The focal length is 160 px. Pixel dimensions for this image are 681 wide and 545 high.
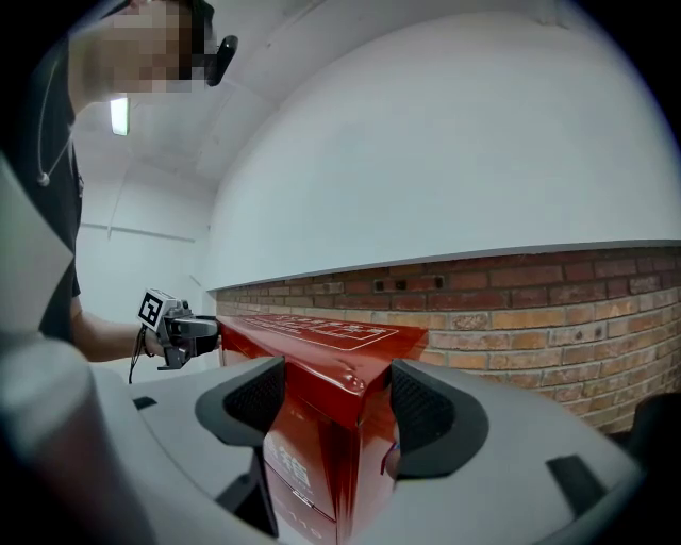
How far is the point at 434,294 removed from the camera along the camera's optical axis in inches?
17.18

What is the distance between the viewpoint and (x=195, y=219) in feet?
5.73

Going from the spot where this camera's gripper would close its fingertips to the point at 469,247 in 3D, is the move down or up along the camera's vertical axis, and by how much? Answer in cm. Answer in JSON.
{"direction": "up", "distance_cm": 11.0}

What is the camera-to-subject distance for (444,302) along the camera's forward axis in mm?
418

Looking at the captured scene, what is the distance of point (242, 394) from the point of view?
0.202 feet

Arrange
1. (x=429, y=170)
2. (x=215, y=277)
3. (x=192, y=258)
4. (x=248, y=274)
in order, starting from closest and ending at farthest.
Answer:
(x=429, y=170) → (x=248, y=274) → (x=215, y=277) → (x=192, y=258)

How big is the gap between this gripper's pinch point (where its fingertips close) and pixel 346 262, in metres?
0.39

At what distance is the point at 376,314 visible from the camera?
0.54 meters

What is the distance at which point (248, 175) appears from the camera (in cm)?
115.1

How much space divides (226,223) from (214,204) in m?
1.11

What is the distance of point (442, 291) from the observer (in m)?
0.42

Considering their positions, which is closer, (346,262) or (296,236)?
(346,262)

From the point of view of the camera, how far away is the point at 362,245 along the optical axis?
1.489ft

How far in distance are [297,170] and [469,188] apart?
28.48 inches

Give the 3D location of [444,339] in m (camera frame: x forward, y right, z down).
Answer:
(0.406, 0.303, 0.190)

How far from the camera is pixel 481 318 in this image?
35.0cm

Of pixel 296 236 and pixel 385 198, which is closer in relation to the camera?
pixel 385 198

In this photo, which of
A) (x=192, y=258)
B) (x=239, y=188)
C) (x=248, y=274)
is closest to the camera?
(x=248, y=274)

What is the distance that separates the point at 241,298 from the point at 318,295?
37.32 inches

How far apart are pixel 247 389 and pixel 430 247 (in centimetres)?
39.7

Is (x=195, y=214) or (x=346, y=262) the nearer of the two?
(x=346, y=262)

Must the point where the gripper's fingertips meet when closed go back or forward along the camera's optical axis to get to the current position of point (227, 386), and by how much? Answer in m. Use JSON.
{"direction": "back", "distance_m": 0.048}

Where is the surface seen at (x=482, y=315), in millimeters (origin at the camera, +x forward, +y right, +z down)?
(350, 389, 114)

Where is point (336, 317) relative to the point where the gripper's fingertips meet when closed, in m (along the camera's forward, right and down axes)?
(0.537, -0.008, 0.125)

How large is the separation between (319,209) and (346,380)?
578 millimetres

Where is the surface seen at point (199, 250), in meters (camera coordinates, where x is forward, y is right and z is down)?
(1.779, -1.930, -0.322)

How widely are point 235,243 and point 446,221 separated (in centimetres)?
131.5
